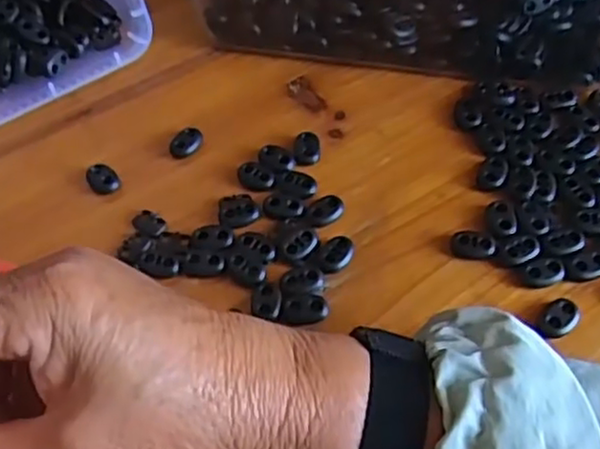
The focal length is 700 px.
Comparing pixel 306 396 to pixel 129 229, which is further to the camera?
pixel 129 229

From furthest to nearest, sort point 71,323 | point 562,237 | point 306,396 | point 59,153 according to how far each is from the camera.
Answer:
1. point 59,153
2. point 562,237
3. point 306,396
4. point 71,323

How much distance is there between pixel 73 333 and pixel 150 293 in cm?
3.0

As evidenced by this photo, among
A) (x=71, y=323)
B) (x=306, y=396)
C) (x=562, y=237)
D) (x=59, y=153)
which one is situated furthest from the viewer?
(x=59, y=153)

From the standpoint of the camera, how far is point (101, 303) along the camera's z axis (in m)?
0.206

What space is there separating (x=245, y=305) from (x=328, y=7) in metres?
0.201

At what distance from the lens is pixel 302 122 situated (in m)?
0.411

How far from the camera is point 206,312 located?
0.229 metres

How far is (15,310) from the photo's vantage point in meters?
0.201

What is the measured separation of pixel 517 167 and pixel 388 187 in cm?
7.0

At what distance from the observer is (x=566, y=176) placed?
37.5 cm

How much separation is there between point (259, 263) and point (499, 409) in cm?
15.9

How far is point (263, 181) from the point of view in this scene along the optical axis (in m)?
0.382

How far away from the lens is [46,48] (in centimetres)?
43.2

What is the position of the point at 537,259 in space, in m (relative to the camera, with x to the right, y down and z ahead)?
(0.118, 0.017, 0.348)

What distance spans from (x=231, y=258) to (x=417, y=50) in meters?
0.177

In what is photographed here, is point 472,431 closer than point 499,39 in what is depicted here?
Yes

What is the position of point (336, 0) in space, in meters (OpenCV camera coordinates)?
(0.023, -0.140, 0.435)

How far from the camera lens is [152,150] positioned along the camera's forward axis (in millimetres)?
407

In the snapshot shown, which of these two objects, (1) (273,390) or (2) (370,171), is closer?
(1) (273,390)

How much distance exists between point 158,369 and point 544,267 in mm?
215

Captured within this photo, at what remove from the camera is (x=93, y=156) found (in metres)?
0.409

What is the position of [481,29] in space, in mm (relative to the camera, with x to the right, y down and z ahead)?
(110, -119, 424)
